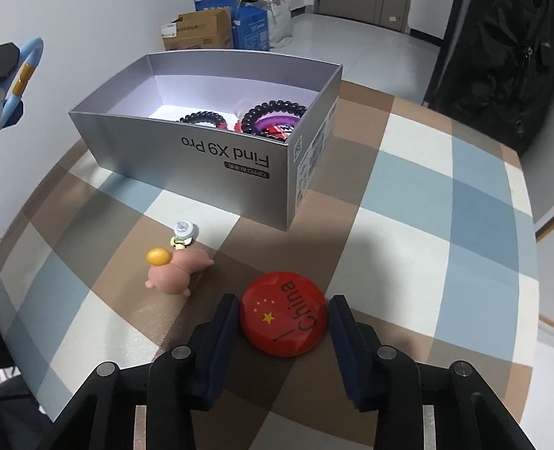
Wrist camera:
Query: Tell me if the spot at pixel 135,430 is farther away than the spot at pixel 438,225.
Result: No
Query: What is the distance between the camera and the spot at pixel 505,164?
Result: 17.6 cm
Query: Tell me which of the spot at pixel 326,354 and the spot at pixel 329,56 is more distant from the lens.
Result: The spot at pixel 329,56
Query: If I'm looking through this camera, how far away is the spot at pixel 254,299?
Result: 11.7 cm
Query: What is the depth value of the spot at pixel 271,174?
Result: 11.5 cm
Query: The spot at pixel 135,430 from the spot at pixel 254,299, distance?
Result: 9.8 cm
